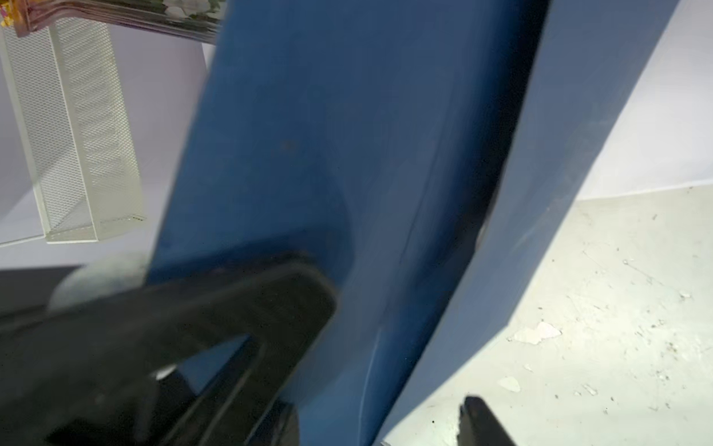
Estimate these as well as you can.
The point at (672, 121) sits 17.0 centimeters from the camera.
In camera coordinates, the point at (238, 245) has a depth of 6.7 centimeters.
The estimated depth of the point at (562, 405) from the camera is 25.1 centimeters.
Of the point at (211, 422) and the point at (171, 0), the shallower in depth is the point at (211, 422).
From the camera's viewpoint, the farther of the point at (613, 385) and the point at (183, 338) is the point at (613, 385).
